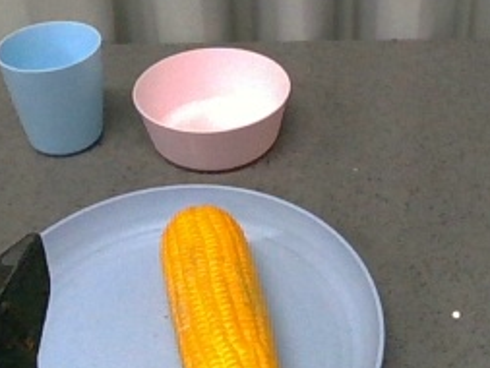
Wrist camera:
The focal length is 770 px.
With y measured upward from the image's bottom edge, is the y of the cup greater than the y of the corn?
yes
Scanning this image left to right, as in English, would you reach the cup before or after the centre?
before
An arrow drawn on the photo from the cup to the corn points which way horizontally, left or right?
right
